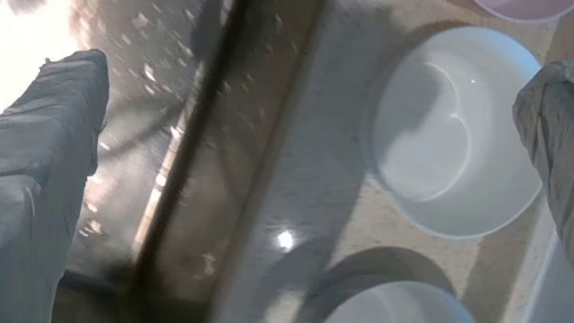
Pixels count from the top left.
the spot at pixel 208,36 depth (from camera): 53.3 cm.
depth to the spot at pixel 389,78: 35.0 cm.
the spot at pixel 309,294 depth from viewpoint: 36.5 cm.
